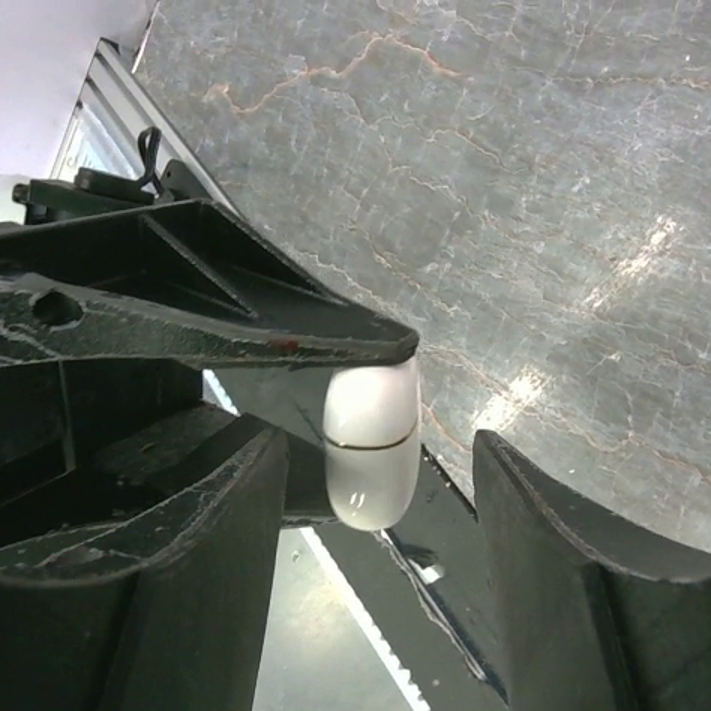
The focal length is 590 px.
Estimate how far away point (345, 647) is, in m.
0.417
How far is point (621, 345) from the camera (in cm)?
30.2
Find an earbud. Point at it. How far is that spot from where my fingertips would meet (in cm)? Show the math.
Where the fingertips would meet: at (379, 443), depth ~ 14.9 cm
Earbud: at (371, 408), depth ~ 13.7 cm
Ahead = object depth - fingertip depth = 13.7 - 14.9 = -1.2 cm
Right of the fingertips ~ -0.2 cm
Down from the fingertips ~ -1.0 cm
Distance = sqrt(ahead**2 + right**2 + down**2) = sqrt((-1.2)**2 + (-0.2)**2 + (-1.0)**2) = 1.6 cm
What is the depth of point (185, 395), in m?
0.200
